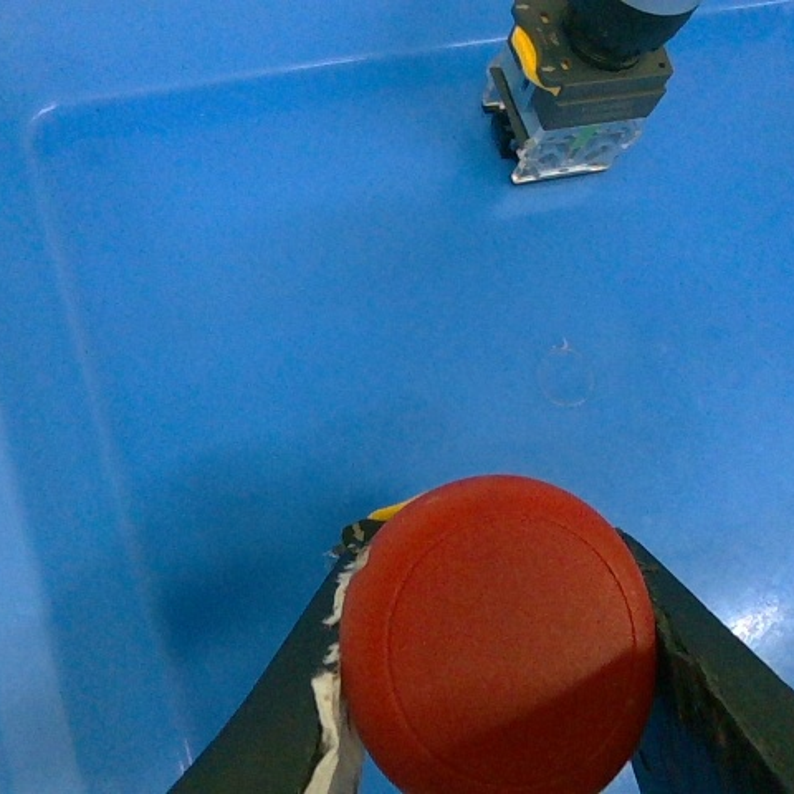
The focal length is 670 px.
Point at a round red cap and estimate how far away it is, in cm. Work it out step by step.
Location: (498, 619)
Edge pixels: (341, 635), (654, 635)
Apparent size = 654 - 341 = 313 px
True size ≈ 3.6 cm
Distance = focal length * true size / apparent size = 670 * 3.6 / 313 = 7.7 cm
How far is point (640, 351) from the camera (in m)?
0.185
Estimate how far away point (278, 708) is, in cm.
6.7
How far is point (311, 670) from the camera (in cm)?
7.1
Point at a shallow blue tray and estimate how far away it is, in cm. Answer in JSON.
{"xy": [229, 290], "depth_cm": 16.3}
